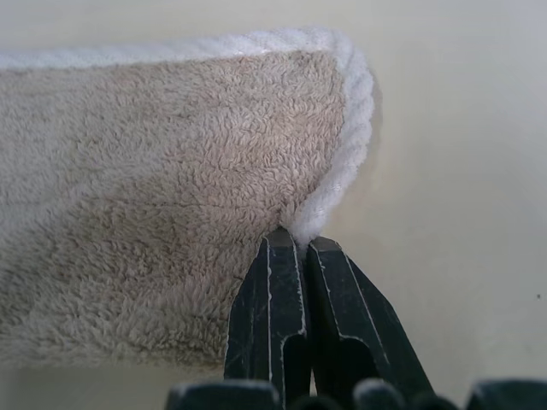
In the actual world, the spot at (x=287, y=295) is how far from the spot at (x=497, y=351)?
Roughly 2.8 inches.
Quick check: how far is the spot at (x=228, y=120) from the spot at (x=266, y=246)?
Roughly 1.9 inches.
the spot at (x=287, y=295) further from lens than the spot at (x=495, y=369)
Reply YES or NO.
NO.
What is the depth value of the spot at (x=91, y=259)?
Roughly 3.7 inches.
